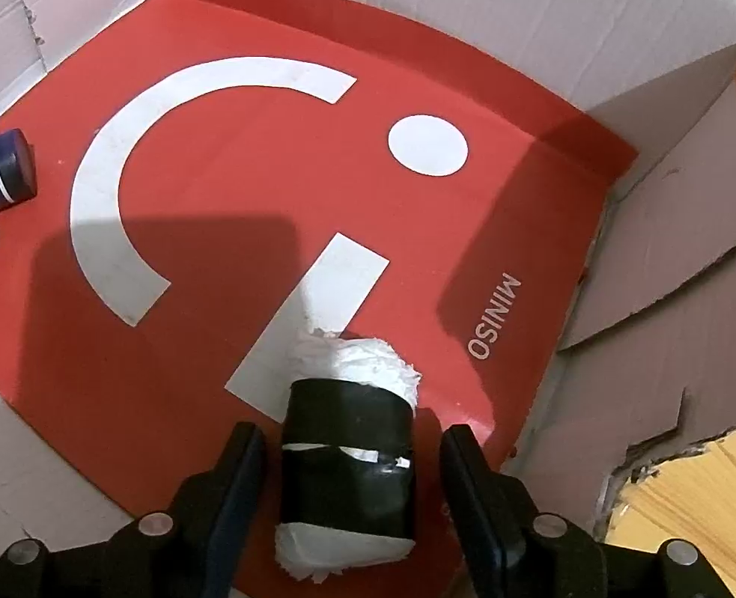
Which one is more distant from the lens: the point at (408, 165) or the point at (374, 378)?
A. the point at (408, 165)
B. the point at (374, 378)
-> A. the point at (408, 165)
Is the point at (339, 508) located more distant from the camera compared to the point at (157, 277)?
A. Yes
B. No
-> B. No
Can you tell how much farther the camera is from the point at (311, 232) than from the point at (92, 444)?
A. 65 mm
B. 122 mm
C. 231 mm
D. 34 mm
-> D. 34 mm
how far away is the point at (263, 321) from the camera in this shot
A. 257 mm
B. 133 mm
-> B. 133 mm
